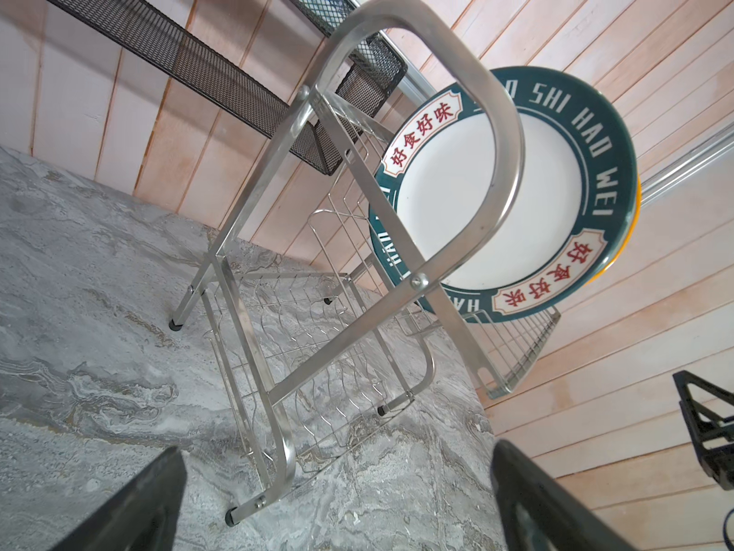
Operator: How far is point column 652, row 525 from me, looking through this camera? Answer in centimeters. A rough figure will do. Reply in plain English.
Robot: Point column 652, row 525 appears at a camera distance of 63 centimeters.
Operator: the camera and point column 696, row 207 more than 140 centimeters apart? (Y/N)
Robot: N
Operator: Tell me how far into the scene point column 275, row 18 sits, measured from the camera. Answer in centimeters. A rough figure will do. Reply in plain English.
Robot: In camera coordinates, point column 275, row 18 has a depth of 36 centimeters.
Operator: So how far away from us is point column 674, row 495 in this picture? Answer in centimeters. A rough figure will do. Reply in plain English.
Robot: The estimated depth of point column 674, row 495 from the camera is 63 centimeters.
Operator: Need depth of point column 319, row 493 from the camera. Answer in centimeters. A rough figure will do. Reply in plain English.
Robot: The depth of point column 319, row 493 is 40 centimeters.
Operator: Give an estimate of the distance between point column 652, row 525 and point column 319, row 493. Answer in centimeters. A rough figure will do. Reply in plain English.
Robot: The distance separating point column 652, row 525 and point column 319, row 493 is roughly 67 centimeters.
